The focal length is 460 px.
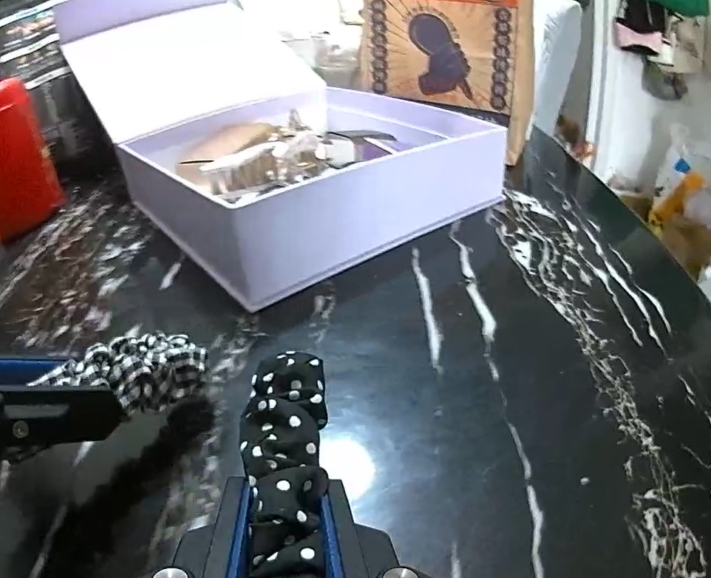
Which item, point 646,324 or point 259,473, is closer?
point 259,473

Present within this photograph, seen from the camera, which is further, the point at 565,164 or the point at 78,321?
the point at 565,164

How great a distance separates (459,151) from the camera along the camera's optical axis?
0.925 feet

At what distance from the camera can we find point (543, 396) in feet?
0.592

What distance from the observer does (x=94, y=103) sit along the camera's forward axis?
35.0cm

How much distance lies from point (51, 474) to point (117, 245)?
0.201 m

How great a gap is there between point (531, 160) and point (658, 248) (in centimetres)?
17.0

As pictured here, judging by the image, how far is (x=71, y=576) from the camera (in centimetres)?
11.1

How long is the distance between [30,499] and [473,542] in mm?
173

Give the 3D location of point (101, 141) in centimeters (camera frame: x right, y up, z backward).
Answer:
(-28.7, 18.8, -45.9)

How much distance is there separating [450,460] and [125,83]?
0.427 m

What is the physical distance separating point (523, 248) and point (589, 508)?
17.8 cm

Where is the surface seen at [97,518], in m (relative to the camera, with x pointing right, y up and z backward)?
(-0.094, -0.083, -0.132)

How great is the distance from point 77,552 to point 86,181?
1.468ft

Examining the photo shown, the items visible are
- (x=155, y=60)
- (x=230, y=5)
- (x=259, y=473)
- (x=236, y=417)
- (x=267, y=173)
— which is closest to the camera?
(x=259, y=473)

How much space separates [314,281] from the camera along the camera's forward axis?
0.248 m

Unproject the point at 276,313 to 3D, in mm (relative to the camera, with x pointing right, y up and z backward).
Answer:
(-40, -12, -229)

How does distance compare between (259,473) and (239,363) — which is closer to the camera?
(259,473)

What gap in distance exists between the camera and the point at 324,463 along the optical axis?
156 mm

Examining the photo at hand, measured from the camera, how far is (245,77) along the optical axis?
415mm

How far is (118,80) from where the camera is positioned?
1.221ft

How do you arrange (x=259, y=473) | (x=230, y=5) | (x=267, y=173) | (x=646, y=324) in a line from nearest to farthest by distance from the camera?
(x=259, y=473) → (x=646, y=324) → (x=267, y=173) → (x=230, y=5)

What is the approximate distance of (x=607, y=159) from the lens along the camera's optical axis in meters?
1.845
